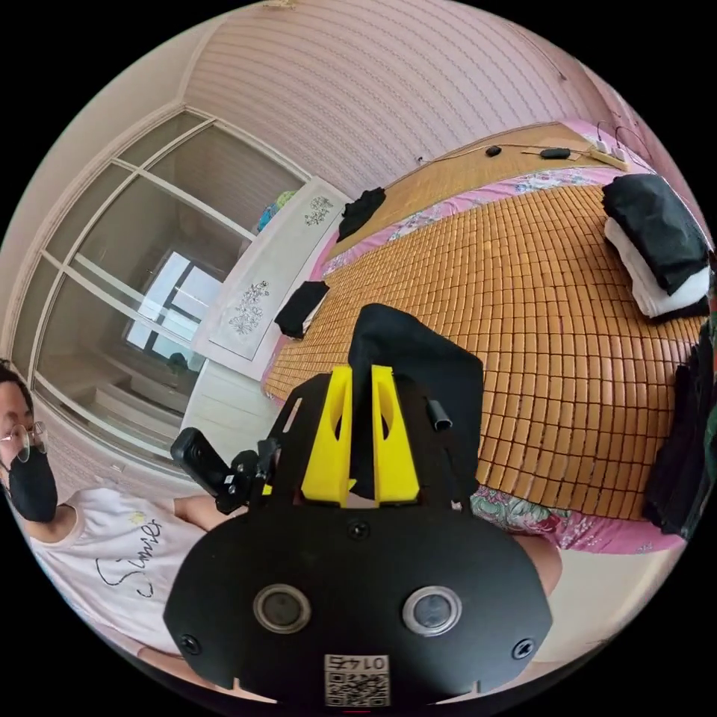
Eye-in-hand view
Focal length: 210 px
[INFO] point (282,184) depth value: 1.562 m.
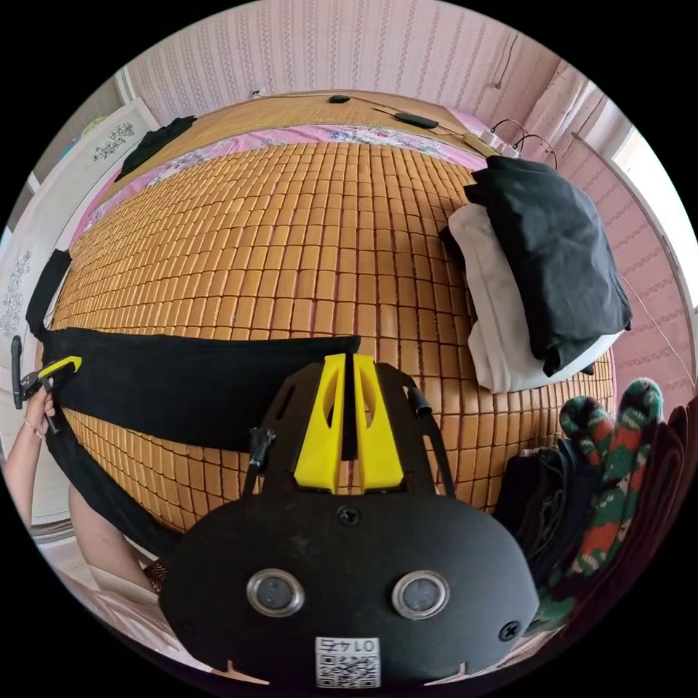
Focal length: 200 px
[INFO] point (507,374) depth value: 0.173 m.
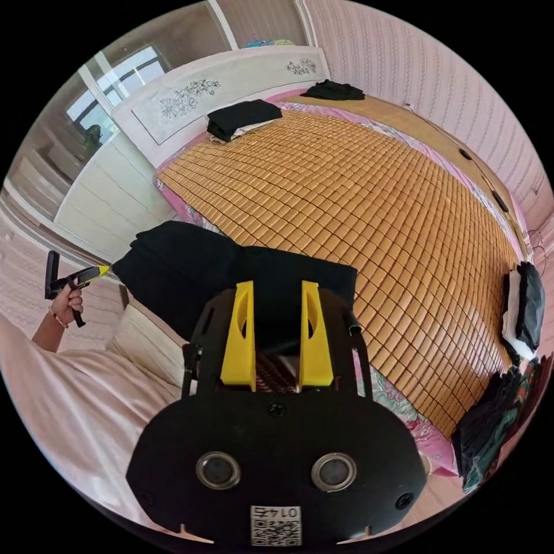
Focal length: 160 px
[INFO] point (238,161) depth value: 0.445 m.
